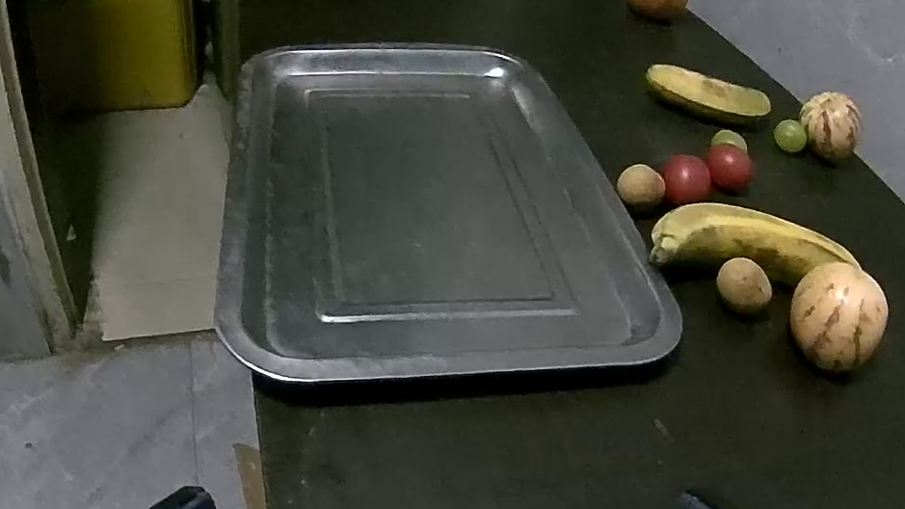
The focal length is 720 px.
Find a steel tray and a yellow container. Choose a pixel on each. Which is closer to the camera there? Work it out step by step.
Steel tray: at (418, 212), depth ≈ 38.3 cm
Yellow container: at (113, 41), depth ≈ 164.5 cm
Comparison: 38.3 < 164.5
Answer: steel tray
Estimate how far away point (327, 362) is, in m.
0.279
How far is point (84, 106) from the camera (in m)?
1.762
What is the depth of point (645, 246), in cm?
36.1
